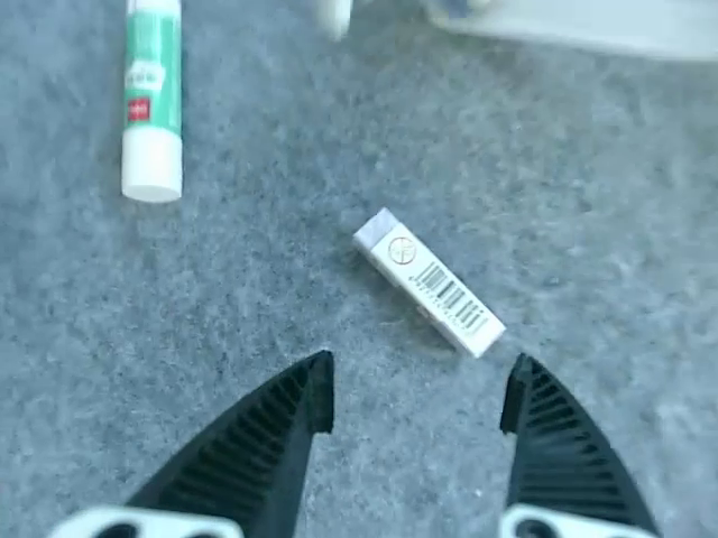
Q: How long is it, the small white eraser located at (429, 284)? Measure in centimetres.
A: 6.0 cm
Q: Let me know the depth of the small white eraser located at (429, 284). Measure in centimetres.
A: 17.2 cm
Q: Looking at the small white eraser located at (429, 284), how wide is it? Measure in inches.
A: 0.6 in
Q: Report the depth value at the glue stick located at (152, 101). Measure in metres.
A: 0.177 m
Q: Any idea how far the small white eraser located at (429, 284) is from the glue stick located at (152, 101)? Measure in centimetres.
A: 11.5 cm
